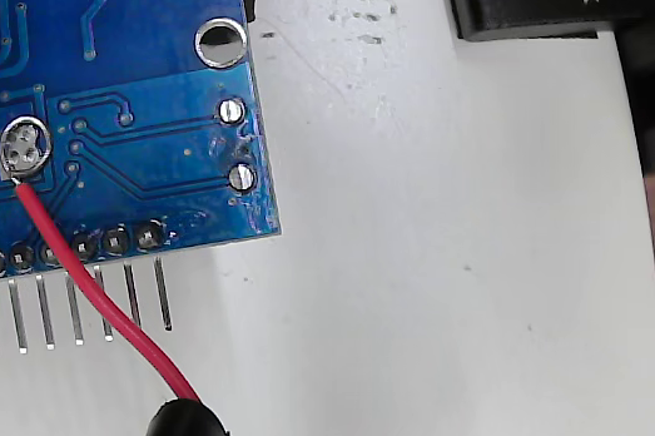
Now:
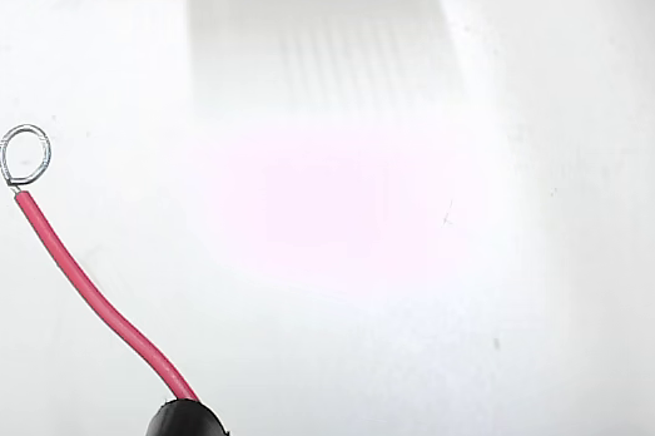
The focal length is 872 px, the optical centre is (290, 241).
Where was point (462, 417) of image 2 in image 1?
out of view
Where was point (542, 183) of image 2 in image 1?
out of view
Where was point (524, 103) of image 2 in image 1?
[320, 396]
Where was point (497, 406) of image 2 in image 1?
out of view
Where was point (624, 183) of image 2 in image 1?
out of view
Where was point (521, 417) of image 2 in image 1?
out of view
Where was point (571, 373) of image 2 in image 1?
out of view
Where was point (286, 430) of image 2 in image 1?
out of view
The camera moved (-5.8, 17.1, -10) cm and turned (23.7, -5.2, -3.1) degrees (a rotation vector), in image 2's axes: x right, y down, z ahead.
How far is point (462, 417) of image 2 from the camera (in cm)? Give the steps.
Same point in image 1: out of view, so can't triangulate
Depth by eye ~ 23.7 cm
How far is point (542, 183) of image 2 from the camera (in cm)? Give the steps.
Same point in image 1: out of view, so can't triangulate
Depth by eye ~ 26.8 cm
